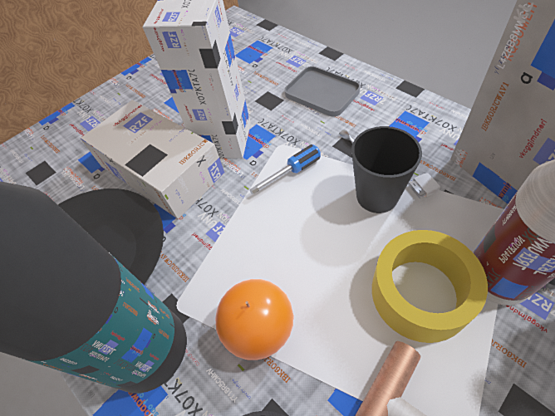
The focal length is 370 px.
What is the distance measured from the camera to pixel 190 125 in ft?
1.638

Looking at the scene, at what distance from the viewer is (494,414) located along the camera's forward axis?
331mm

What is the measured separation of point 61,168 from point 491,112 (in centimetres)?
59.6

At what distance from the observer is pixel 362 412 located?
325 mm

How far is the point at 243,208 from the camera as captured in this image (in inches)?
19.35

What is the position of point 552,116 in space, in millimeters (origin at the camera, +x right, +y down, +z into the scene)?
(269, -89, 347)

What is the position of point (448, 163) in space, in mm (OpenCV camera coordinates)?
(236, -62, 498)

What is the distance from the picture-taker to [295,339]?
38.9cm

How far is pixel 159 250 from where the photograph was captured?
44.6 cm

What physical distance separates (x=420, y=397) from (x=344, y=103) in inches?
16.67

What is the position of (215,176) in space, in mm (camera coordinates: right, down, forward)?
(-86, -44, 516)

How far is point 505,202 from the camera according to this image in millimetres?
452

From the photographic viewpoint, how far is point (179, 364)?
386 mm

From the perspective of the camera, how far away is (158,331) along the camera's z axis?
0.332m
